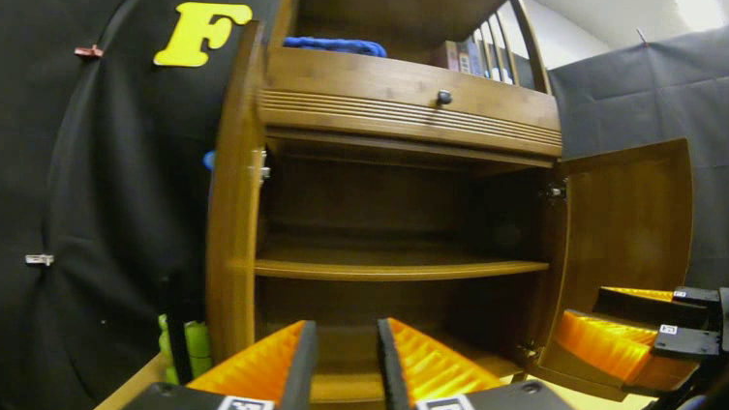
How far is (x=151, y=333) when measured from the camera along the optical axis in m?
0.704

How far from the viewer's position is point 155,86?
0.708 metres

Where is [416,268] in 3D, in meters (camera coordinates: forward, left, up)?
(0.500, -0.087, -0.120)

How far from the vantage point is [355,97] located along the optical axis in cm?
44.1

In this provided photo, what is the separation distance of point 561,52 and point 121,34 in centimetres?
275.2

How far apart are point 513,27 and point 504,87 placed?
1.657 m

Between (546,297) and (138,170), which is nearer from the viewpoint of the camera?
(546,297)

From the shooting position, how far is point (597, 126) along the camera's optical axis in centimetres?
107.5

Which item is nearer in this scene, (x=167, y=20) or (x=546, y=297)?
(x=546, y=297)

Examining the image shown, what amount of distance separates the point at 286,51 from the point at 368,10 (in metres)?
0.541

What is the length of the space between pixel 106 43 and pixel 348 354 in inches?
50.94

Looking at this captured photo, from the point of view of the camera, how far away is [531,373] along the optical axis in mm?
501

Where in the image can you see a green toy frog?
(190,342)

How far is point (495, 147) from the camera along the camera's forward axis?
48.6 cm

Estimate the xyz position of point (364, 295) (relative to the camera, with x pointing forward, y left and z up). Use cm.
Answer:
(83.0, -0.3, -28.7)

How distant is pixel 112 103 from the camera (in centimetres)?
64.7

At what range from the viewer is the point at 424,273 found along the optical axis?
46.9cm

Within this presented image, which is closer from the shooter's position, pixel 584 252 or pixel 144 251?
pixel 584 252
